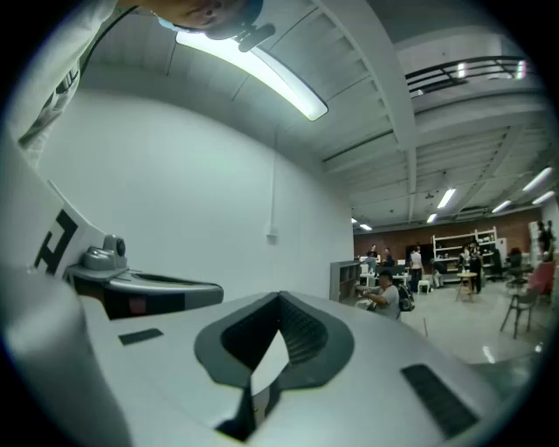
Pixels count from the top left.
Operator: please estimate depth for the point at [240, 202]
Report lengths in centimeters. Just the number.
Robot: 95.1
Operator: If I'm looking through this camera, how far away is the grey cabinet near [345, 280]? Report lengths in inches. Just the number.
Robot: 66.8
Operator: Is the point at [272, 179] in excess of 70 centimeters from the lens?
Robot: yes
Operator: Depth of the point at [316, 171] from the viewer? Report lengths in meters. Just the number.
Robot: 1.746
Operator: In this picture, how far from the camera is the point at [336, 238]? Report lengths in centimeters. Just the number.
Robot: 189.2
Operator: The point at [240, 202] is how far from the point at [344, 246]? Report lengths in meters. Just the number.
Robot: 1.841
